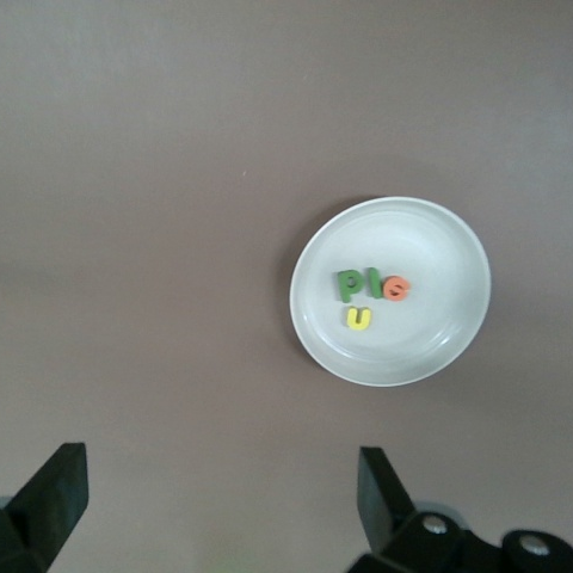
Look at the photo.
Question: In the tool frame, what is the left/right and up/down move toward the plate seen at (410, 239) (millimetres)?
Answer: Right by 167 mm; up by 74 mm.

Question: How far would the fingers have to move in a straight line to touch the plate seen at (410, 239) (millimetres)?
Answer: About 359 mm.

